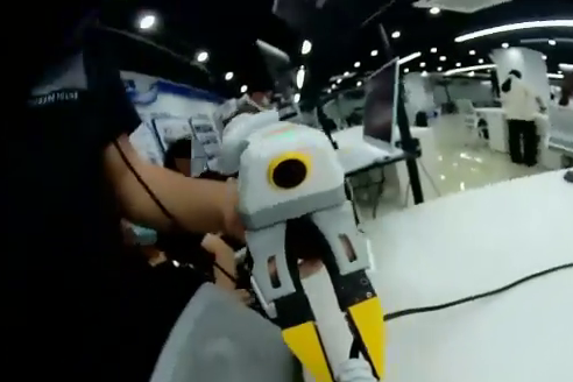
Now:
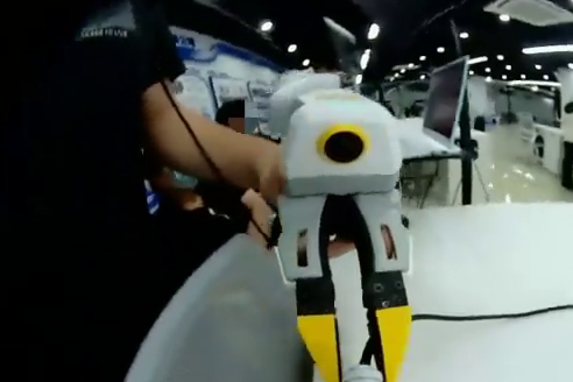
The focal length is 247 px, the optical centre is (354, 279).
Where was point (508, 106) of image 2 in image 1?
[447, 96]
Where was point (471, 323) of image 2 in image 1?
[447, 310]
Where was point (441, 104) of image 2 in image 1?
[378, 109]
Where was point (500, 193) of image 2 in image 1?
[452, 183]
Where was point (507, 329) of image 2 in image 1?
[483, 306]
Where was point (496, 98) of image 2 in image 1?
[434, 90]
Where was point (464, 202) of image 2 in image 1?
[416, 200]
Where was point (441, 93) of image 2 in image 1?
[377, 99]
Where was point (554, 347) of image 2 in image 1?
[535, 312]
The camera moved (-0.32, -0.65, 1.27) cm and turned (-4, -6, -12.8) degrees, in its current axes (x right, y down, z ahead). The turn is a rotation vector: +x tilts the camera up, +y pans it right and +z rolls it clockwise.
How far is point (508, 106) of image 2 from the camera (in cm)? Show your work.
Match in image 1: (447, 96)
Lens distortion: too large to triangulate
Depth by eye ≈ 354.3 cm
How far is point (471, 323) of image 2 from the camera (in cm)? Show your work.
Match in image 1: (447, 310)
Lens distortion: too large to triangulate
Depth by eye ≈ 31.2 cm
